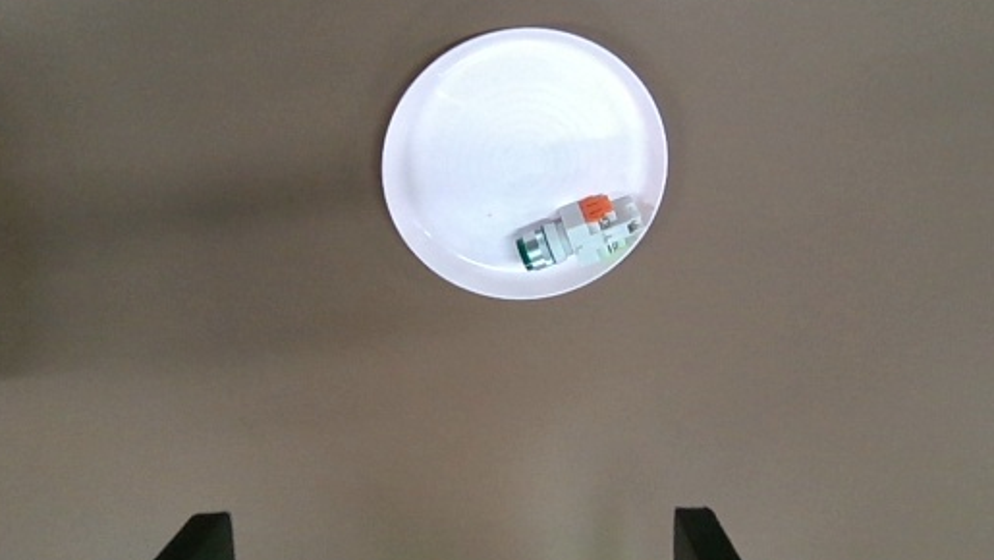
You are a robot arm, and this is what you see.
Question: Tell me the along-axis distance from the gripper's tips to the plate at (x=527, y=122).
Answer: About 33.2 centimeters along the axis.

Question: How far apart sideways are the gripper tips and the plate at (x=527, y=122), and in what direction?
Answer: About 2.9 centimeters to the right, I think.

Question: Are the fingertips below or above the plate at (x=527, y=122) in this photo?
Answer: In the photo, the fingertips are below the plate at (x=527, y=122).

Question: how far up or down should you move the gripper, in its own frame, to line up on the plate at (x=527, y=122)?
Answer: Shift 10.5 centimeters up.

